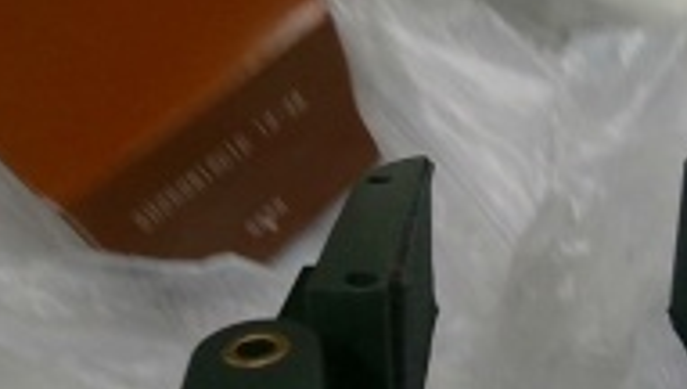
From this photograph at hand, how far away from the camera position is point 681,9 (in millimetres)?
149

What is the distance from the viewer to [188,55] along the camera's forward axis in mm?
133

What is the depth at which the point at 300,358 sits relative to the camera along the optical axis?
0.07 meters

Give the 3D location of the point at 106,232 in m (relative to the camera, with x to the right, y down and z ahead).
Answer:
(-0.035, 0.006, 0.128)

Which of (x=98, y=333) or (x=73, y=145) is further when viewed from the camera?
(x=98, y=333)

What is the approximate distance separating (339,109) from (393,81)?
27 mm

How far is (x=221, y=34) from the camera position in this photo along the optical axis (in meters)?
0.13

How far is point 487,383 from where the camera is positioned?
0.389 ft

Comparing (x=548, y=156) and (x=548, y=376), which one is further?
(x=548, y=156)

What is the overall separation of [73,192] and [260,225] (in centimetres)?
3.3

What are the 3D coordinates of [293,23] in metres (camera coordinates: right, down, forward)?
(-0.008, -0.028, 0.133)

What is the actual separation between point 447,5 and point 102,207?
91 millimetres

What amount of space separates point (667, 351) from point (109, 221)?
8.9 cm

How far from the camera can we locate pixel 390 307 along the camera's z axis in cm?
7.3

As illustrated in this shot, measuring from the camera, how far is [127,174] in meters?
0.12

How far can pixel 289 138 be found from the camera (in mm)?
143

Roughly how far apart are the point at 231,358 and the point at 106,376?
0.07 m

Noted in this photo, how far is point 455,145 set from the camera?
16.2 centimetres

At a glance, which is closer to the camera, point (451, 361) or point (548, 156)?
point (451, 361)

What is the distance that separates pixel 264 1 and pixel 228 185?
0.03m

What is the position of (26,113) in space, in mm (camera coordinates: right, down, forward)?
(-48, -13, 131)
